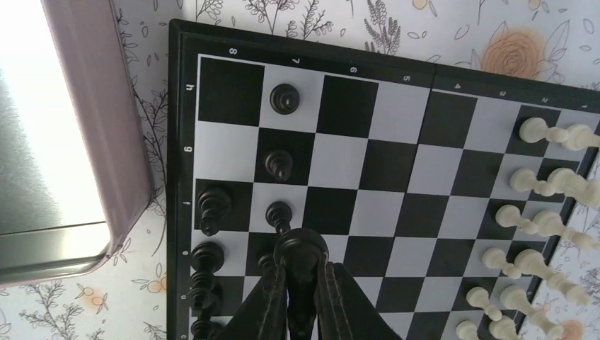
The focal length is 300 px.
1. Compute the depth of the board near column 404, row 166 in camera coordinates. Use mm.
Roughly 187 millimetres from the viewpoint.
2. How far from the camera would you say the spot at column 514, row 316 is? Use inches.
9.8 inches.
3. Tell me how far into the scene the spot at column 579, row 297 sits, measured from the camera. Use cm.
About 19.4 centimetres.
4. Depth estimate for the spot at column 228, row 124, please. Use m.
0.160 metres from the camera.
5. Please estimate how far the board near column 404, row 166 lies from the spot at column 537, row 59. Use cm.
About 11.6 centimetres, straight-line.
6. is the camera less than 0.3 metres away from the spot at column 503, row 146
Yep
